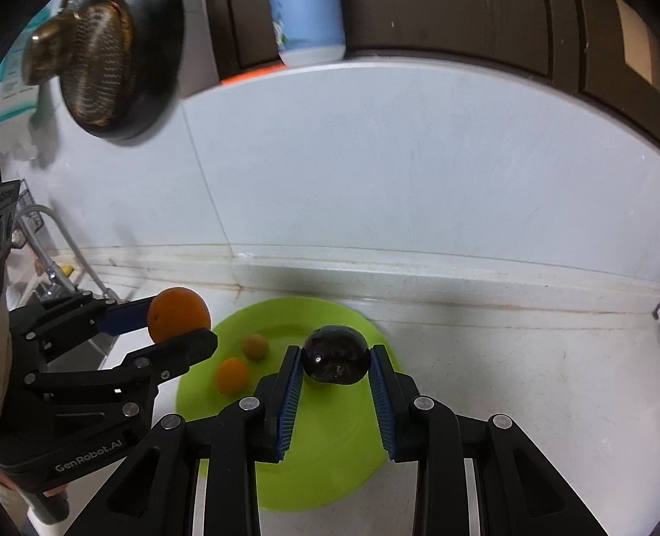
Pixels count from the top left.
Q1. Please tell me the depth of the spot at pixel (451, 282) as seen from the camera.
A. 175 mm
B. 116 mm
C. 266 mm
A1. C

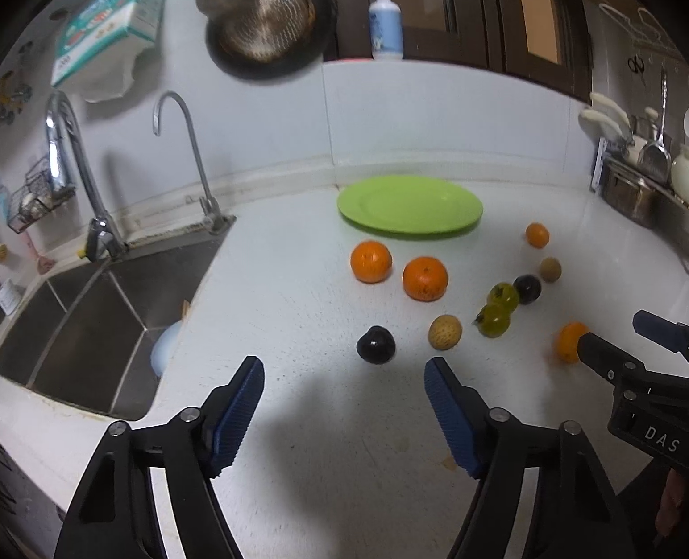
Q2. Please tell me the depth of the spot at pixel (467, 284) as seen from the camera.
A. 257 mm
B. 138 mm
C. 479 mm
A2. A

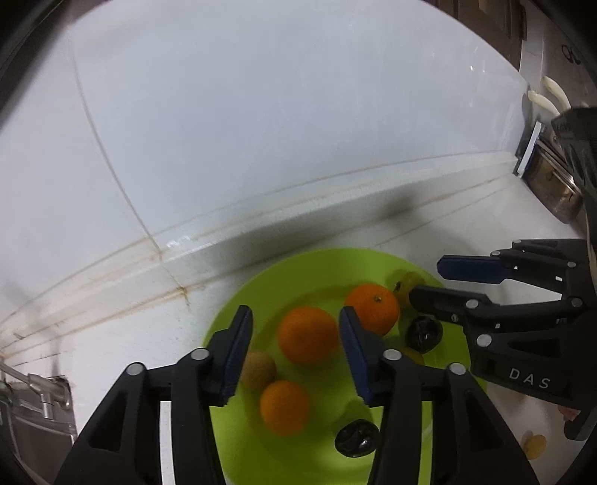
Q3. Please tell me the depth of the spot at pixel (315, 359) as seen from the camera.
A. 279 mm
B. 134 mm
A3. B

